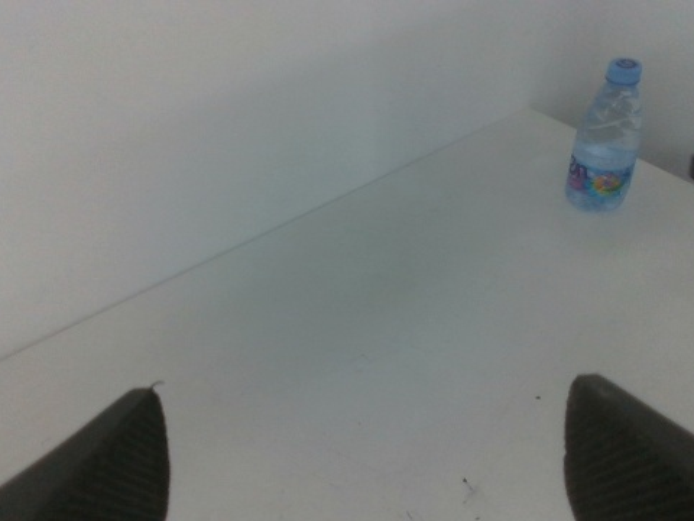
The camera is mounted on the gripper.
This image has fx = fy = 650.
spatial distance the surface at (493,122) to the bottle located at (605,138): 23.4 cm
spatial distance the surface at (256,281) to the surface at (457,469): 29.2 cm
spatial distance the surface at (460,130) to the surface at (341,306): 33.6 cm
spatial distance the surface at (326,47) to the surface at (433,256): 24.0 cm
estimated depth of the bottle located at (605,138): 67.1 cm
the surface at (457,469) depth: 50.3 cm
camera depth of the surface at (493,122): 88.7 cm
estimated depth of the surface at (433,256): 68.8 cm
